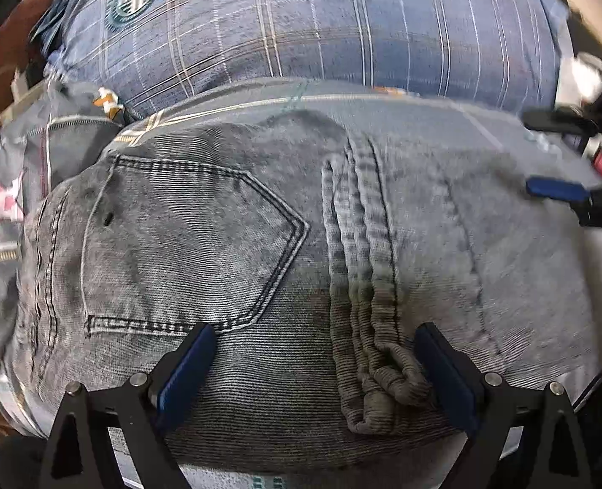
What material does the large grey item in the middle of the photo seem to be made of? Denim fabric
how far between the spot located at (314, 27) and the surface at (256, 95)
[mm] About 152 mm.
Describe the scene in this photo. A folded piece of faded grey clothing with a stitched pocket lies in the middle, on top of other fabric. Blue plaid cloth is behind it, and more grey fabric is at the left. Black gripper fingers with blue pads reach in from the bottom edge, and similar black and blue parts show at the right.
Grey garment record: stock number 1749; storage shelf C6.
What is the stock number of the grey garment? The grey garment's stock number is 1749.
Give the depth of the surface at (330, 337) relative to the camera. [mm] About 120 mm.
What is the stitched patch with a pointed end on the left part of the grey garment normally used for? It is a pocket, used for holding small items such as a wallet or phone.
What distance is the spot located at (314, 27) from the camera at in mm? About 296 mm.
Find the depth of the surface at (302, 460). [mm] About 84 mm.
